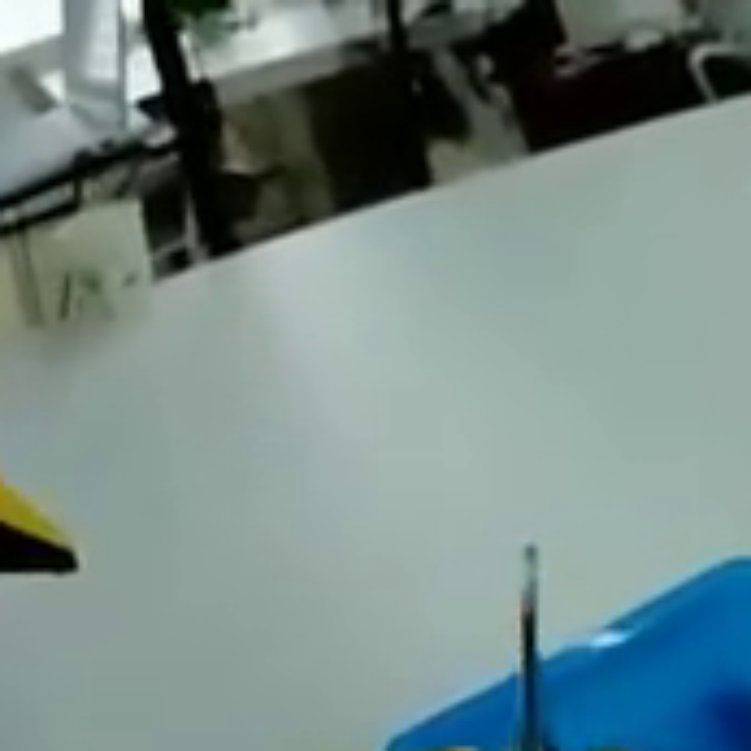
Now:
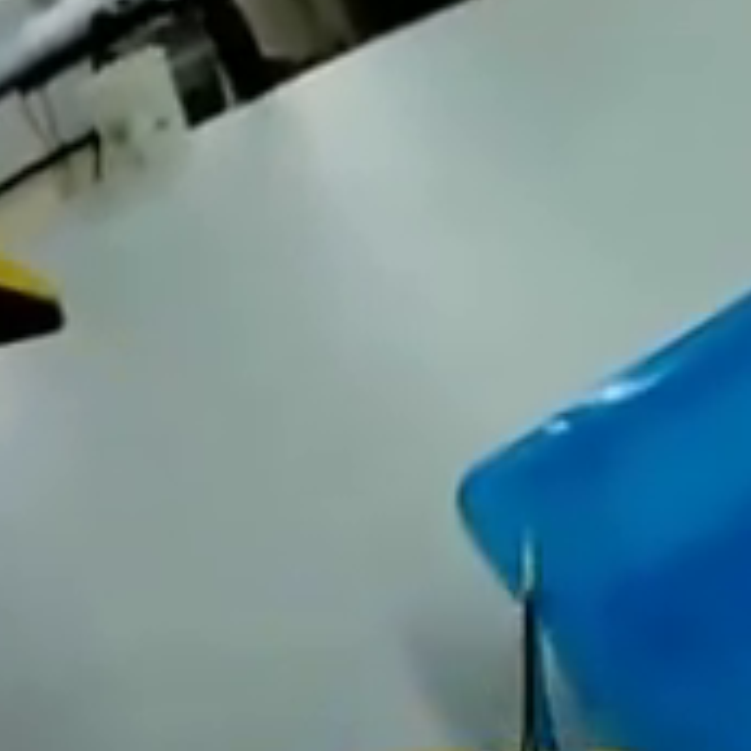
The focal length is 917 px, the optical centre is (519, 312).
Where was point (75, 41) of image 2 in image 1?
[59, 172]
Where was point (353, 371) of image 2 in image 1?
[293, 584]
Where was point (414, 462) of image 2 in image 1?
[340, 662]
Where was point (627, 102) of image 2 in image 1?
[564, 340]
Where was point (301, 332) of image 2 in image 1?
[249, 534]
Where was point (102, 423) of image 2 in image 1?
[61, 586]
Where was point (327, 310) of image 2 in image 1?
[273, 516]
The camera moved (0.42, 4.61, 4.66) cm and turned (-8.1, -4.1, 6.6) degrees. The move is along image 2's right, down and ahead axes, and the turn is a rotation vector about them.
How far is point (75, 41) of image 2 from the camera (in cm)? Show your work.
In image 1: (59, 172)
Lens distortion: too large to triangulate
Depth by eye ≈ 63.9 cm
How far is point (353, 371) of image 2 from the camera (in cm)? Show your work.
In image 1: (293, 584)
Lens distortion: too large to triangulate
Depth by eye ≈ 32.3 cm
